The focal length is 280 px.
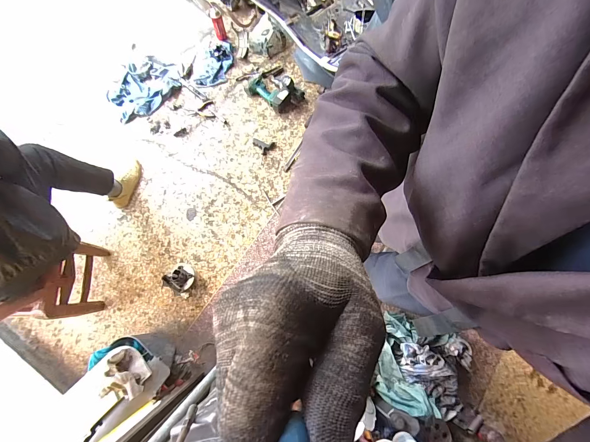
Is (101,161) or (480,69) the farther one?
(101,161)

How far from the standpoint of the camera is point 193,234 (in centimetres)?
133.9

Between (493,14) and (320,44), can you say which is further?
(320,44)

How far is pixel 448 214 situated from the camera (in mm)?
207

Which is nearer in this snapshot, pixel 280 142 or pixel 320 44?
pixel 320 44

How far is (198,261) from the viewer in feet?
4.283

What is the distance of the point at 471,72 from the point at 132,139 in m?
1.668

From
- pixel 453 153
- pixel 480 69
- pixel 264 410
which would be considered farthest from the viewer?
pixel 453 153

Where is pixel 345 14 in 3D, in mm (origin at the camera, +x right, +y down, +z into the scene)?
(241, -988, 1327)

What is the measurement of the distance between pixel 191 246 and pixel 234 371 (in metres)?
1.315

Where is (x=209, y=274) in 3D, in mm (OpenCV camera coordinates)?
(-399, 248, 1290)

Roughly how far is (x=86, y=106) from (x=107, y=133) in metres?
0.246

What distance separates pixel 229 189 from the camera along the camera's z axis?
1.407 meters

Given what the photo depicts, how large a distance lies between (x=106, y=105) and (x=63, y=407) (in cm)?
142.9

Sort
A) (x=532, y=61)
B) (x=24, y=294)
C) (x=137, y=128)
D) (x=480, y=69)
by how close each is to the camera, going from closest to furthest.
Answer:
(x=532, y=61) → (x=480, y=69) → (x=24, y=294) → (x=137, y=128)

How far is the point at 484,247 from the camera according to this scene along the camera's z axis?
0.651ft

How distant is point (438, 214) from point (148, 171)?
151.7cm

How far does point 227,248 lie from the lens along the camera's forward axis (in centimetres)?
132.4

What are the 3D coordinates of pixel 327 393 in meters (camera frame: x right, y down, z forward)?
(0.012, 0.066, 0.106)

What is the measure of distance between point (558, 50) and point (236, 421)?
19.5 cm

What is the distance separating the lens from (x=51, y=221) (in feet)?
3.075

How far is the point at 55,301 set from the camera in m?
1.006

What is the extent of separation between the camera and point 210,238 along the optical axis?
1.337 m
